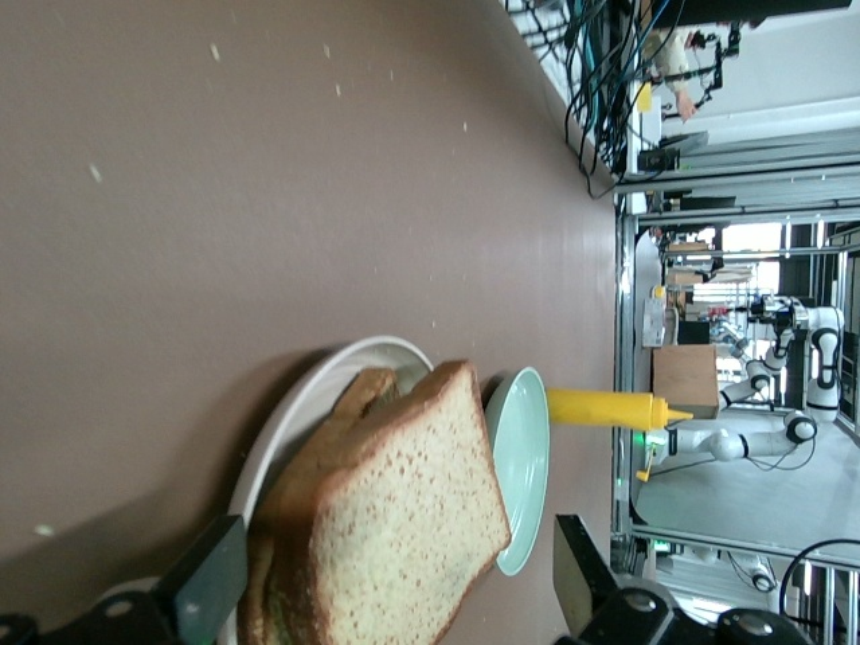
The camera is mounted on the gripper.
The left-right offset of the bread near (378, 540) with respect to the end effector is 0.5 in to the left.
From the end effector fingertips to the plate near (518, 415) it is 16.4 in.
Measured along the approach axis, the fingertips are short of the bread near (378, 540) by 2.0 in.
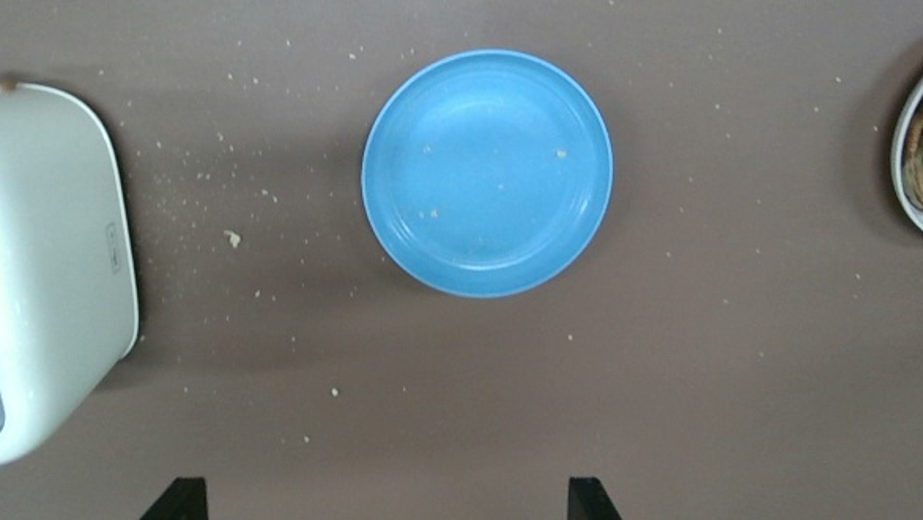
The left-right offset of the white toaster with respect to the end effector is 8.9 in to the left.
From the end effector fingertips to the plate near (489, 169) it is 14.3 in.
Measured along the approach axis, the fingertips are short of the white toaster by 7.7 in.
